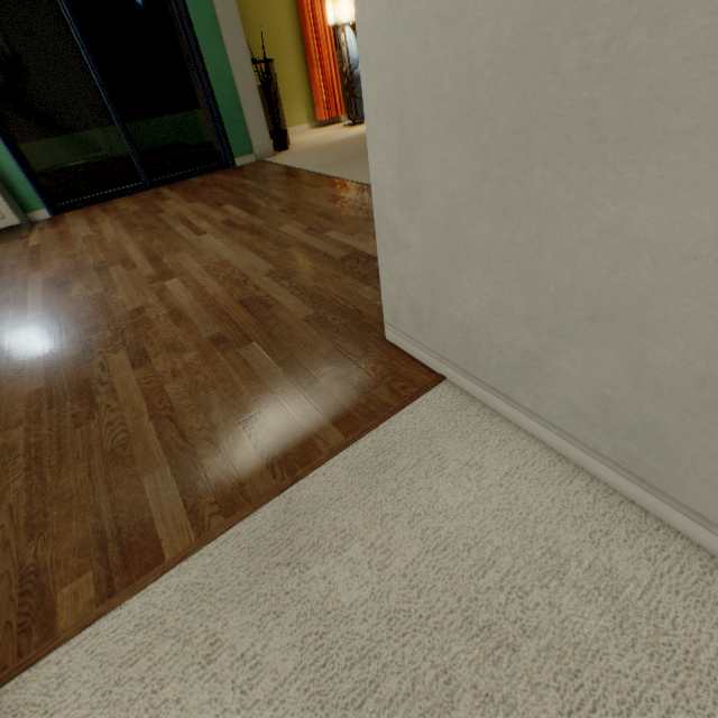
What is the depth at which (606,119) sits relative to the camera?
1.76 feet

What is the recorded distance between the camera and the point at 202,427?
3.80 feet

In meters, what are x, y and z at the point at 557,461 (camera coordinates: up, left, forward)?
(-0.26, -0.51, 0.92)

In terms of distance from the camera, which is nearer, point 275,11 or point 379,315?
point 379,315

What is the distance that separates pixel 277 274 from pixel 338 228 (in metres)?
0.65

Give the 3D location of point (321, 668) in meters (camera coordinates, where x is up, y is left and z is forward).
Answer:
(-0.57, 0.07, 0.66)

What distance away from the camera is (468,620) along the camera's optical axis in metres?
0.69

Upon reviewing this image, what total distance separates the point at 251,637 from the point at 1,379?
159 cm

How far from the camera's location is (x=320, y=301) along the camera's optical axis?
167 centimetres

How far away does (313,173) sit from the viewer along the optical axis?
3.59m

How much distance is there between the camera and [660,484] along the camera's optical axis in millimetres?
746

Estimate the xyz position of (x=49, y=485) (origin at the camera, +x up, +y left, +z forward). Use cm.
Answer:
(-37, 91, 106)

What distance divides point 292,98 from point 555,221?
635 cm

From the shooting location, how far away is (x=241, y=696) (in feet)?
2.13

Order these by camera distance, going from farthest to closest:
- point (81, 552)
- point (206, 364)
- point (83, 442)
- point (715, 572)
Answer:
point (206, 364) > point (83, 442) > point (81, 552) > point (715, 572)

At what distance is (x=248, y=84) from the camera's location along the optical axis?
13.1ft

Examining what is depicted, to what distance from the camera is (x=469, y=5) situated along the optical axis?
0.61 m

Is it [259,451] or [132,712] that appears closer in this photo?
[132,712]

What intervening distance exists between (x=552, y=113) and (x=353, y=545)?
3.03 feet

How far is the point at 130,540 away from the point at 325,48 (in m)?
6.74

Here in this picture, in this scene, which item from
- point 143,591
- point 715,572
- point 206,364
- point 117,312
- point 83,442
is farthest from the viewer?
point 117,312

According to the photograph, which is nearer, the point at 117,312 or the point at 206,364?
the point at 206,364

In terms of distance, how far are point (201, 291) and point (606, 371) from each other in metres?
1.83
